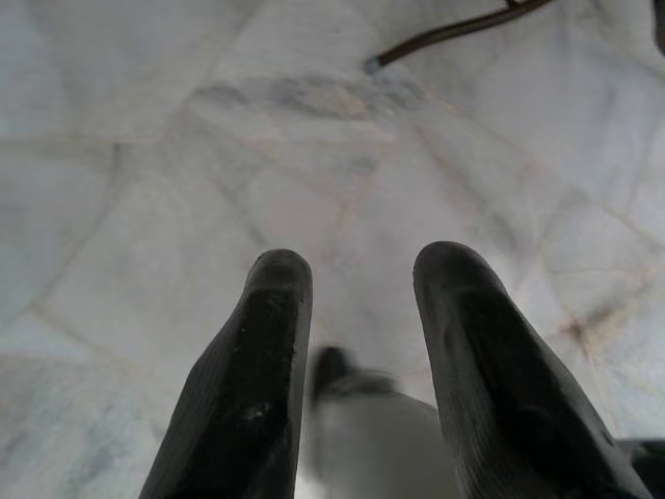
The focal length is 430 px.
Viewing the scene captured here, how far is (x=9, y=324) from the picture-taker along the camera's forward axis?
607 mm

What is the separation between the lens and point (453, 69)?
30.36 inches

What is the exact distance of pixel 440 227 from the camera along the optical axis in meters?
0.70

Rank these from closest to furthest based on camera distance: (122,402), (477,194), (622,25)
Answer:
(122,402) < (477,194) < (622,25)

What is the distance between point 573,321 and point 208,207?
0.62 m

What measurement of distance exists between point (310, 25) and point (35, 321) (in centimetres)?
65.2

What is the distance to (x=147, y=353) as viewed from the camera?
0.62 meters

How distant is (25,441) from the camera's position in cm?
58.8

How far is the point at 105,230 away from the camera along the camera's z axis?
25.31 inches

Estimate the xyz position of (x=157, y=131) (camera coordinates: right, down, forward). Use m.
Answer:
(-0.292, -0.191, 0.681)

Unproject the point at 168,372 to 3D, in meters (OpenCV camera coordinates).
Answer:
(-0.249, 0.183, 0.622)

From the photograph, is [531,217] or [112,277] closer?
[112,277]

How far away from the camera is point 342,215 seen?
681 millimetres

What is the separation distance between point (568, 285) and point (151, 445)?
0.70 metres

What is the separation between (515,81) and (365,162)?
1.184 ft

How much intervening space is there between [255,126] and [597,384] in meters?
0.70

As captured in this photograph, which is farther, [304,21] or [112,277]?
[304,21]

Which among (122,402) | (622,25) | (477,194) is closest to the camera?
(122,402)

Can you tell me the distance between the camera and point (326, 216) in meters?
0.68

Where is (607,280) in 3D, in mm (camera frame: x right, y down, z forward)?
(461, 53, 718)

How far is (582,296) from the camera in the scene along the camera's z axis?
2.320ft

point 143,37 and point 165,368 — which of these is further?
point 143,37

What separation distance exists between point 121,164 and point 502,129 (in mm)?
655
